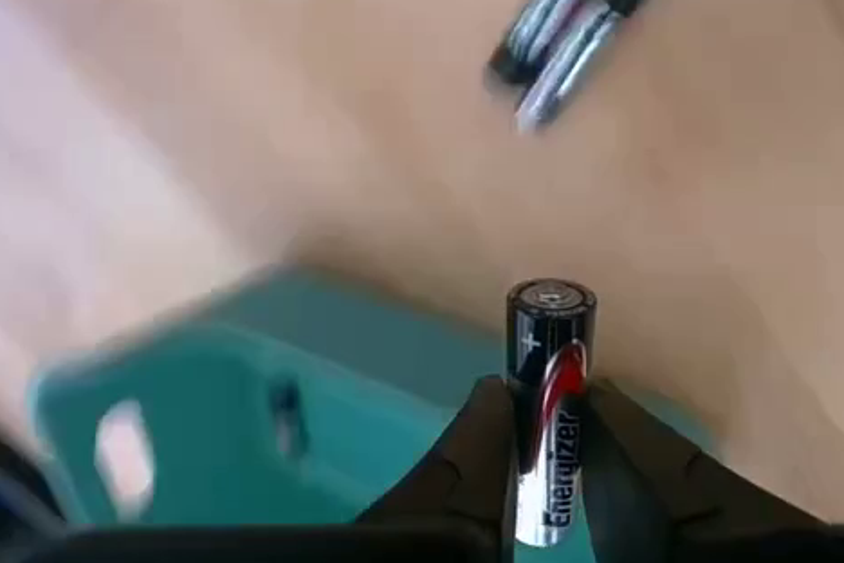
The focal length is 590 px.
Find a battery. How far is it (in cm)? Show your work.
Location: (549, 302)
Opposite edges: (551, 280), (551, 544)
Apparent size = 544 - 280 = 264 px
Real size ≈ 4.7 cm
Distance = focal length * real size / apparent size = 590 * 4.7 / 264 = 10.5 cm
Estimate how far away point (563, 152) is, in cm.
15.1
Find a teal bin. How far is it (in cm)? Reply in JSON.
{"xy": [305, 343], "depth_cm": 16.8}
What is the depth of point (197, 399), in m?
0.205
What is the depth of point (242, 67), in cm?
17.0
